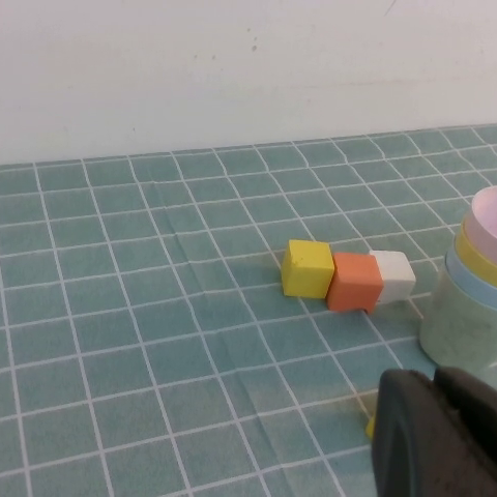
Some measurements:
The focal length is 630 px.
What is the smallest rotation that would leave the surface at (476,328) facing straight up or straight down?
~85°.
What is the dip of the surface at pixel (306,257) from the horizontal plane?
~1°.
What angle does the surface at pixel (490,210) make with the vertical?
~72°.
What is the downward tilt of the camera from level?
~40°.
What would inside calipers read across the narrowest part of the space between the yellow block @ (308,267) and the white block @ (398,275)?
~0.041m.
